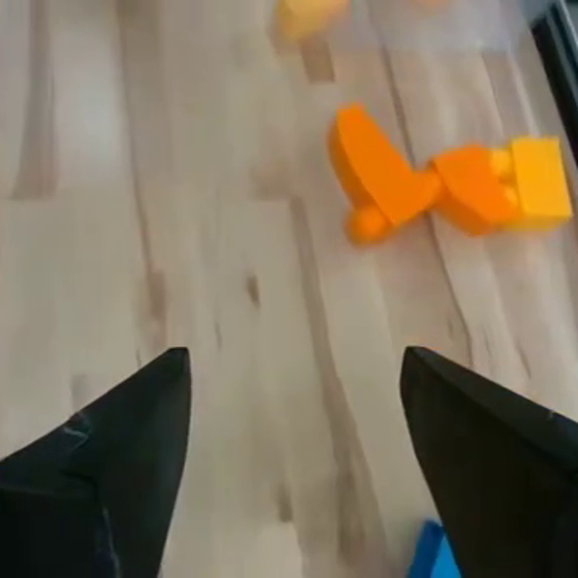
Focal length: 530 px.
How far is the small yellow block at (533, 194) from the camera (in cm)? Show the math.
Physical span ~ 6.8 cm
Opposite edges: (524, 139), (540, 229)
Span in the image = sqrt((540 - 524)**2 + (229 - 139)**2) = 91 px
Depth = focal length * physical span / span in the image = 530 * 6.8 / 91 = 39.6 cm
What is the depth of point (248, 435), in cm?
34.3
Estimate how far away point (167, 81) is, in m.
0.409
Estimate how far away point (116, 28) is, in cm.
41.7
